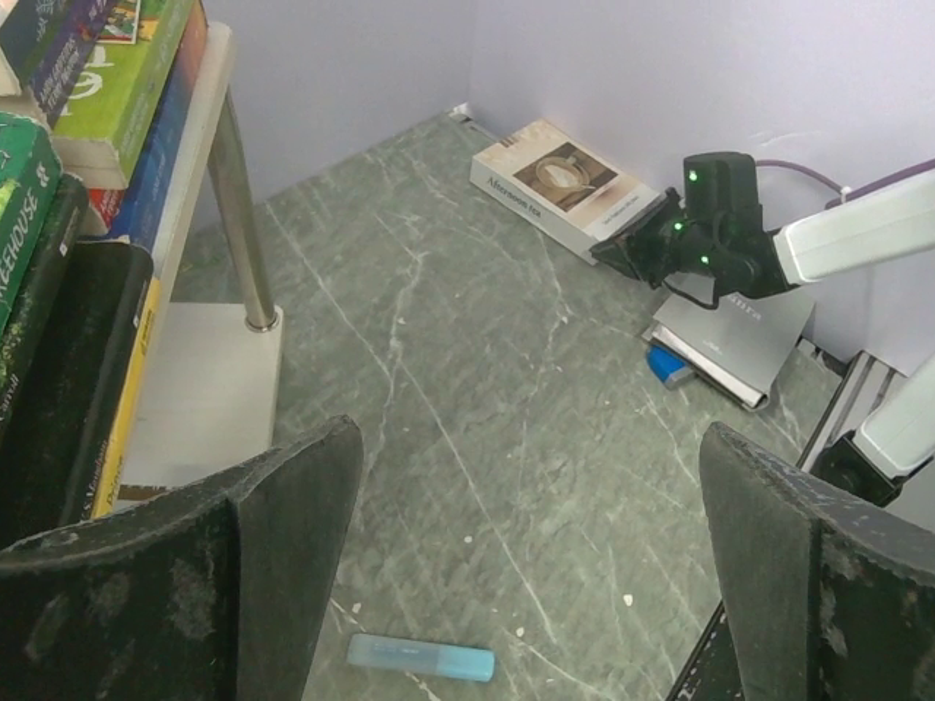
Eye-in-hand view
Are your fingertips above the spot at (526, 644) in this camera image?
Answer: yes
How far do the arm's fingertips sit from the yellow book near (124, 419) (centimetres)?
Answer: about 17.0 cm
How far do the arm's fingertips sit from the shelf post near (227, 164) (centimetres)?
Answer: about 41.7 cm
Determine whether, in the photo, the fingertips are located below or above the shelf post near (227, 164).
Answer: below
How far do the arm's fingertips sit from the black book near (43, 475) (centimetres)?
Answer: about 15.4 cm
